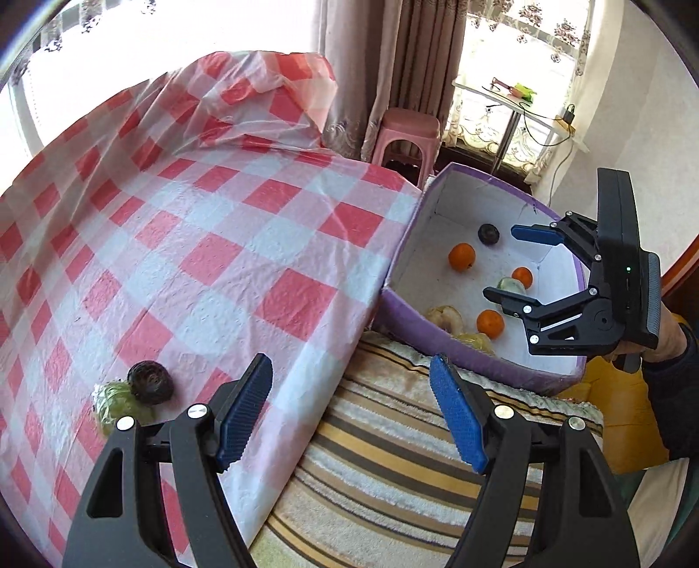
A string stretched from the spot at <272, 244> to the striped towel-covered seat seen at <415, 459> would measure 23.4 cm.
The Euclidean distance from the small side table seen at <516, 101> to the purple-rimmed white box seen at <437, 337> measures 137.9 cm.
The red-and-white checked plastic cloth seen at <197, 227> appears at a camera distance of 27.7 cm.
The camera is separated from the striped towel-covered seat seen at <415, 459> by 15.5 cm.
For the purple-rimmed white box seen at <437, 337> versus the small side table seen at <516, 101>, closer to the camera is the purple-rimmed white box.
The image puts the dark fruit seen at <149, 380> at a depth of 15.9 cm.
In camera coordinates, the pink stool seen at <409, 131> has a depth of 102.5 cm.
